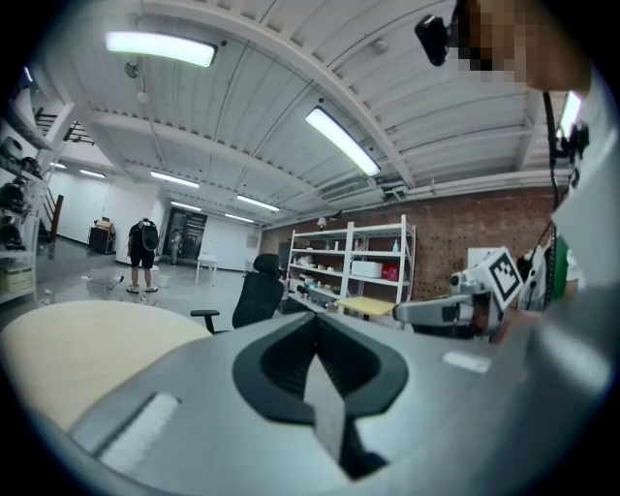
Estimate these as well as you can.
**Please determine how far apart the spot at (255, 251) and the spot at (215, 143) are.
Options: 44 cm | 419 cm | 198 cm | 94 cm**
419 cm

**Say which is nearer to the lens: the spot at (401, 145) or the spot at (291, 109).
Options: the spot at (291, 109) | the spot at (401, 145)**
the spot at (291, 109)

**Range to the spot at (255, 251)?
Options: 287 cm | 547 cm**
547 cm

**For my depth test, please say which of the spot at (241, 113) and the spot at (412, 161) is the farther object.
Options: the spot at (412, 161) | the spot at (241, 113)**
the spot at (412, 161)

